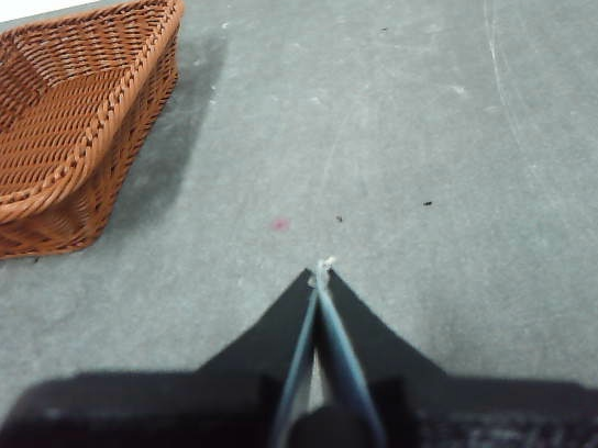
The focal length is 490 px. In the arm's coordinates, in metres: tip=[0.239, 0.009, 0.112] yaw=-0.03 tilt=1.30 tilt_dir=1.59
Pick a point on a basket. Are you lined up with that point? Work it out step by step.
Basket: at (53, 141)
Where the gripper would land if lowered vertically: below the picture
Error right in the picture ≈ -0.240 m
Error up in the picture ≈ 0.258 m
Picture right, in the arm's axes = (cos(yaw), sin(yaw)) = (cos(-0.03), sin(-0.03)) = (1.000, -0.030)
Picture up, in the arm's axes = (-sin(yaw), cos(yaw)) = (0.030, 1.000)
Move = error right * picture right + error up * picture up = -0.240 * (1.000, -0.030) + 0.258 * (0.030, 1.000) = (-0.232, 0.265) m
Goal = tip + move = (0.239, 0.009) + (-0.232, 0.265) = (0.007, 0.274) m
Distance to move = sqrt((-0.232)^2 + 0.265^2) = 0.352 m
Lined up (within 0.02 m)? 0.352 >= 0.02, so no
